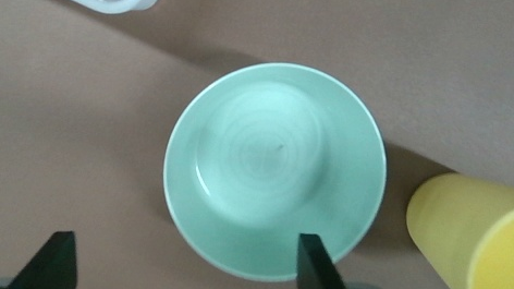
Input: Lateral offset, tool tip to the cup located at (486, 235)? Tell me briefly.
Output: Estimate: 14.2 centimeters to the right.
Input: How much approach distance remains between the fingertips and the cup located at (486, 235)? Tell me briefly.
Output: I'd say 3.8 centimeters.
